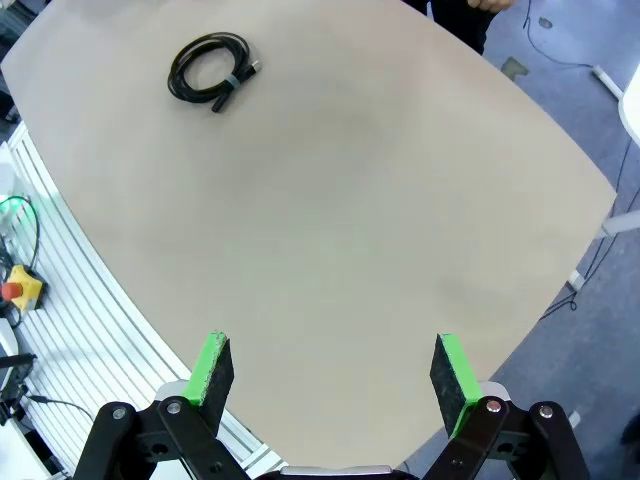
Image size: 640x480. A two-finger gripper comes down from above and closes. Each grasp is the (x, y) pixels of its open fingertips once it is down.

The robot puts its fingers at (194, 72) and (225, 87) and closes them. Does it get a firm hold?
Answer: No

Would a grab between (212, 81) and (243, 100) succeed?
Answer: Yes

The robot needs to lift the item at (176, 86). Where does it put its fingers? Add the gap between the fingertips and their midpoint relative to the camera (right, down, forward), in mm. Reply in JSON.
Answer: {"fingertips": [[227, 60], [254, 43]], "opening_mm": 47, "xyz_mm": [-120, -293, 476]}

